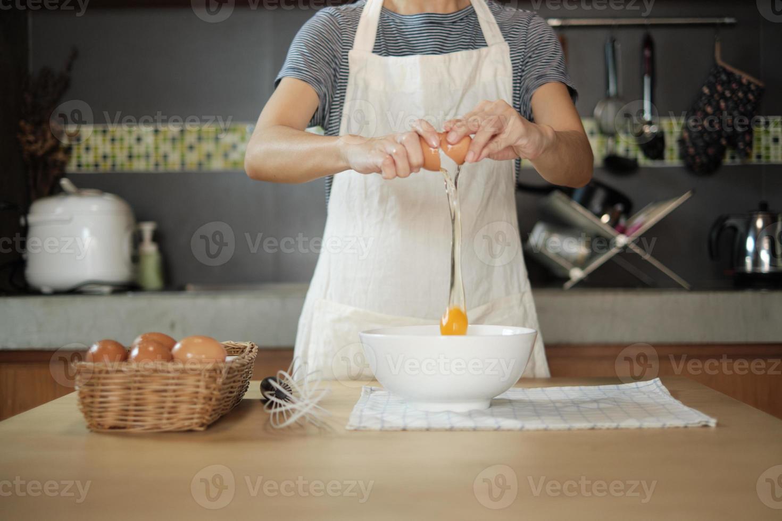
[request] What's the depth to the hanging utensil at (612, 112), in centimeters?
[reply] 319.8
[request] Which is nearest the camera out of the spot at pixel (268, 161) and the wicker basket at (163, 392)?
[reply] wicker basket at (163, 392)
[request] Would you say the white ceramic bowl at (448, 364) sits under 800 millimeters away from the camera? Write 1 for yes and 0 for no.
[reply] 0
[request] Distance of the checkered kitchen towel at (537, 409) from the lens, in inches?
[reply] 59.8
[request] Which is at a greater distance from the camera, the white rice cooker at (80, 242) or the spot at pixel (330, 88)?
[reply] white rice cooker at (80, 242)
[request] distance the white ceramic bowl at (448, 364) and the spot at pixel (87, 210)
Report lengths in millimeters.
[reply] 1679
